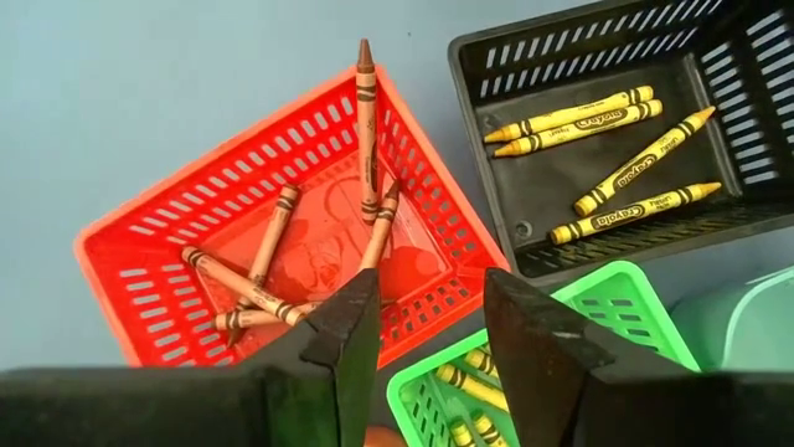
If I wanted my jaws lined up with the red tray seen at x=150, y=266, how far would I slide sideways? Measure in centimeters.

Estimate: 12.8 cm left.

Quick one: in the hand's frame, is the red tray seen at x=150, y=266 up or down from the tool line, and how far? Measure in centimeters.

Go 3.3 cm down.

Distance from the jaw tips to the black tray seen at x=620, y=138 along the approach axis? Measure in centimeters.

Approximately 12.4 cm.

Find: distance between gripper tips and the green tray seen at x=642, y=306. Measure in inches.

About 4.0 in.

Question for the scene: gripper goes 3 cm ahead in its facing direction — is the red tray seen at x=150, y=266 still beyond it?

yes

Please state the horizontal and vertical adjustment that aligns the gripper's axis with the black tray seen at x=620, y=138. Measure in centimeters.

It's 11.3 cm right and 2.1 cm up.

